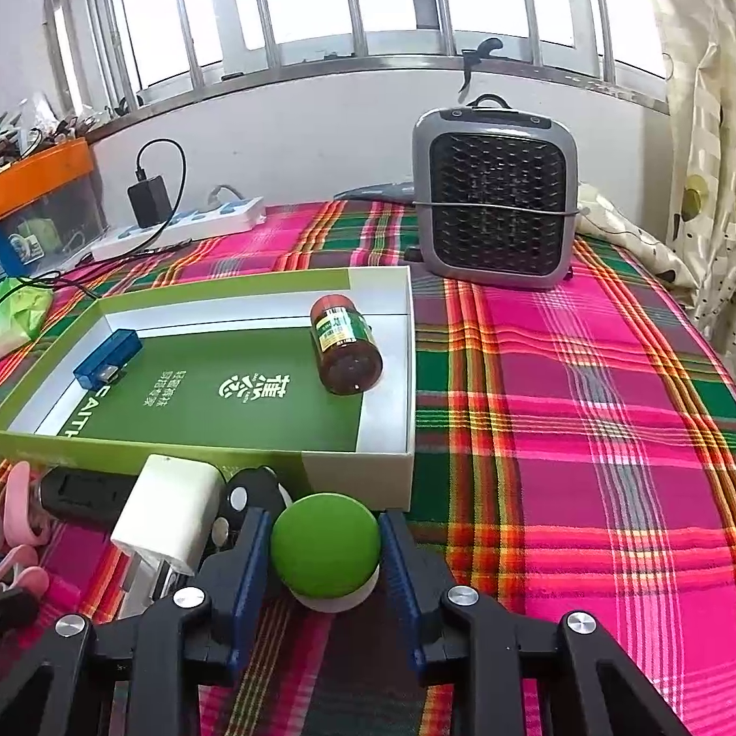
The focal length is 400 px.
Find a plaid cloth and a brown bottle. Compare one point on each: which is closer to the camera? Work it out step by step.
Plaid cloth: pixel (592, 466), depth ~ 15.0 cm
Brown bottle: pixel (350, 366), depth ~ 18.8 cm
Comparison: 15.0 < 18.8
Answer: plaid cloth
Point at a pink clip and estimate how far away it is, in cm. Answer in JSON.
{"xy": [20, 566], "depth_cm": 14.0}
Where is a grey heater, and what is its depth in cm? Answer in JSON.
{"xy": [494, 174], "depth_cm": 20.7}
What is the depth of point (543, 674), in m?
0.063
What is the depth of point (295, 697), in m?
0.108
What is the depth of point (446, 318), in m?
0.244
